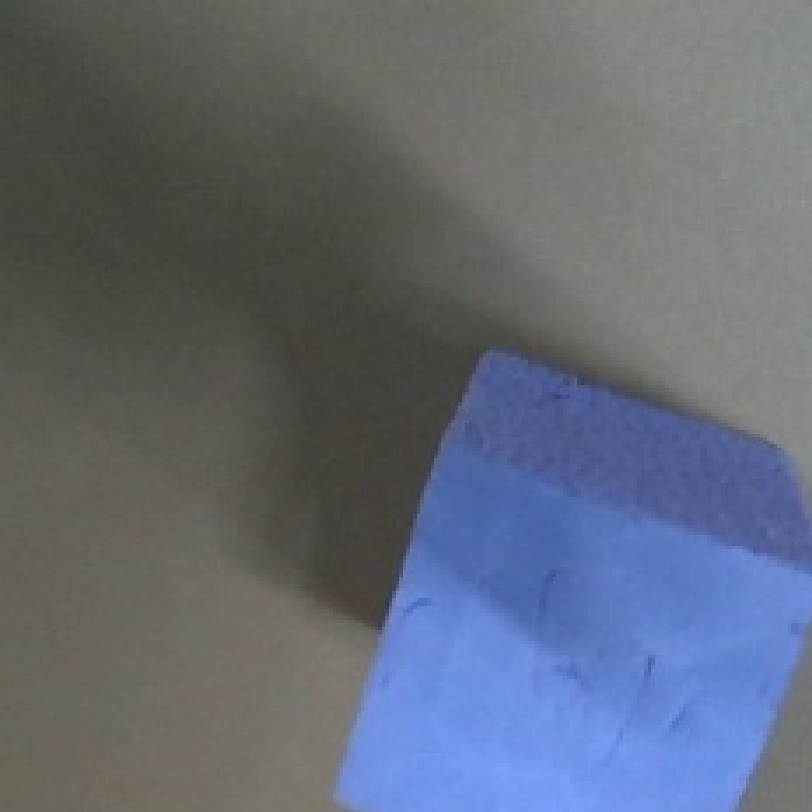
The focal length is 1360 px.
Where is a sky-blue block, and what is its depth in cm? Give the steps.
Pixel: (617, 575)
Opposite edges: (404, 569), (779, 705)
Size in the image = √((779 − 404)² + (705 − 569)²) = 399 px
Real size ≈ 5.6 cm
Depth = focal length × real size ÷ size in the image = 1360 × 5.6 ÷ 399 = 19.1 cm
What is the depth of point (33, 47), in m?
0.244
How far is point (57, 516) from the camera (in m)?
0.264
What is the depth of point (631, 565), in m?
0.190
